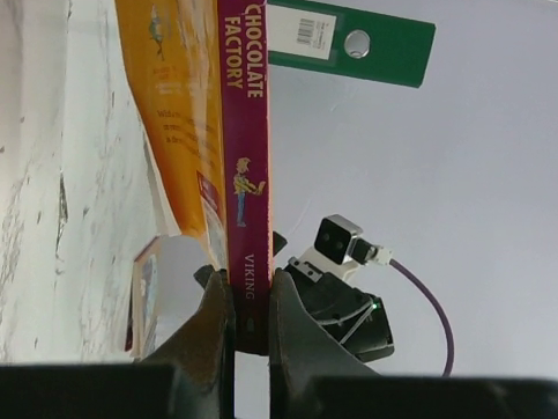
The depth gap between the spot at pixel (23, 330) and the farther spot at pixel (444, 10) is 59 centimetres.
Going straight from the spot at pixel (471, 80) to the spot at pixel (23, 330) covers 86 centimetres.
The scene depth at the spot at pixel (430, 151) is 89 centimetres.
Measured from the camera, the spot at pixel (477, 191) is 91 centimetres away.
The distance from the camera to the spot at pixel (460, 74) is 86 centimetres.
